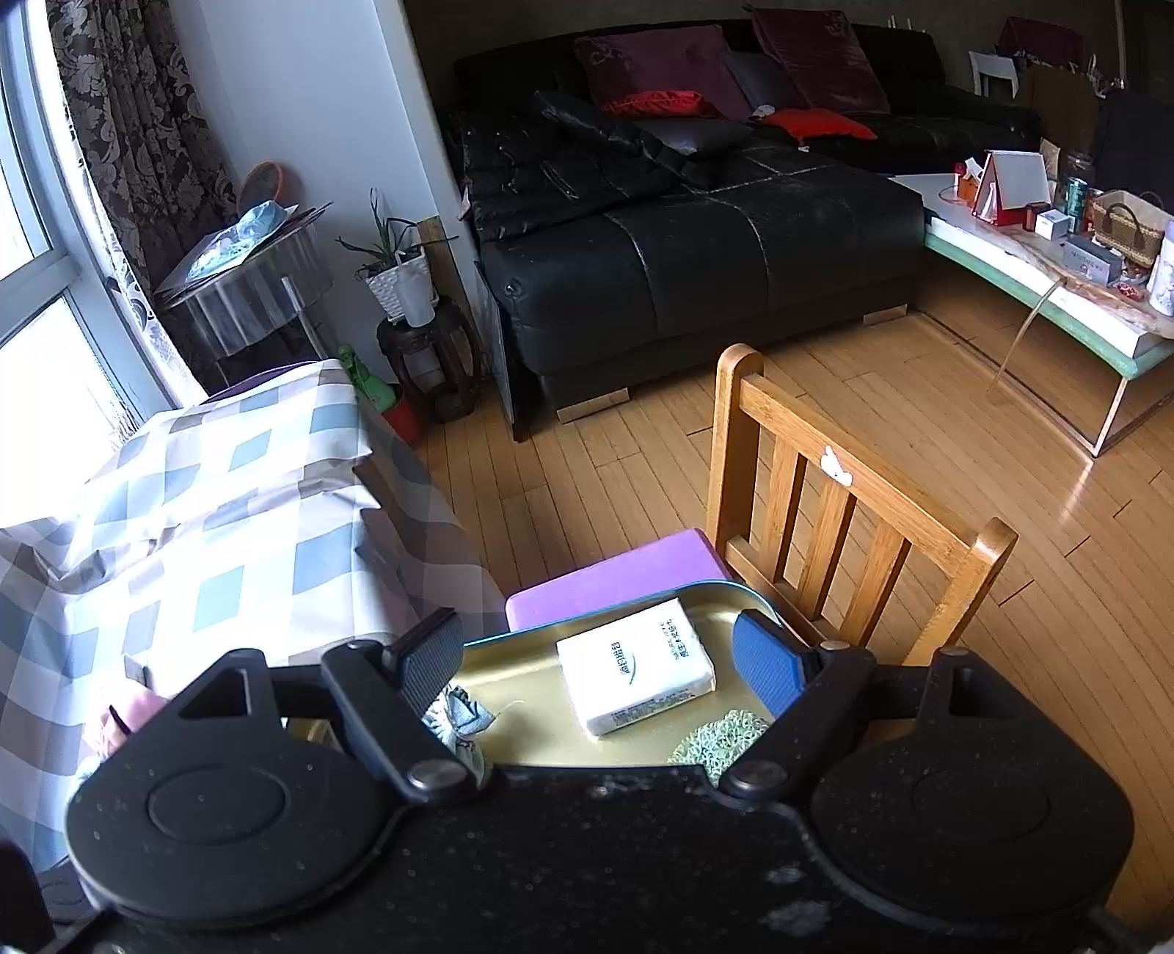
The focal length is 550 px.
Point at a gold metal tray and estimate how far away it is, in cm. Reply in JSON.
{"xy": [511, 674], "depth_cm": 30.1}
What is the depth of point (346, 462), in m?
0.502
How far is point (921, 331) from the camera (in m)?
1.121
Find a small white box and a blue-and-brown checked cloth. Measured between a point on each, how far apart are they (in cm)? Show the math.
Small white box: pixel (625, 671), depth: about 26.6 cm
Blue-and-brown checked cloth: pixel (271, 518), depth: about 45.6 cm
Difference in the image plane: about 33.3 cm
Depth difference = 45.6 - 26.6 = 19.0 cm
Total distance = sqrt(difference in the image plane^2 + depth difference^2) = sqrt(33.3^2 + 19.0^2) = 38.3 cm
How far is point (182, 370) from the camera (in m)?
0.775
